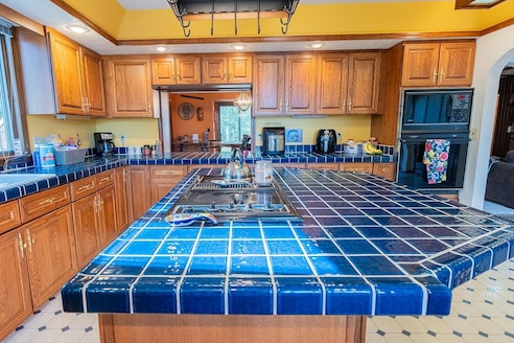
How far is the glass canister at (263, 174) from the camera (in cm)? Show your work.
Edge pixels: (263, 160), (263, 185)
True span ≈ 15.4 cm
Apparent span = 185 − 160 = 25 px
Focal length ≈ 280 px
Depth = focal length × true span / apparent span = 280 × 15.4 / 25 = 172.5 cm
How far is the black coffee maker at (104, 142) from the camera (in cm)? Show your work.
Edge pixels: (104, 132), (104, 156)
True span ≈ 32.2 cm
Apparent span = 156 − 132 = 24 px
Depth = focal length × true span / apparent span = 280 × 32.2 / 24 = 375.7 cm
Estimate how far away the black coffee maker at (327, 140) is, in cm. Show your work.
Edge pixels: (326, 129), (326, 154)
True span ≈ 32.1 cm
Apparent span = 154 − 129 = 25 px
Depth = focal length × true span / apparent span = 280 × 32.1 / 25 = 359.5 cm
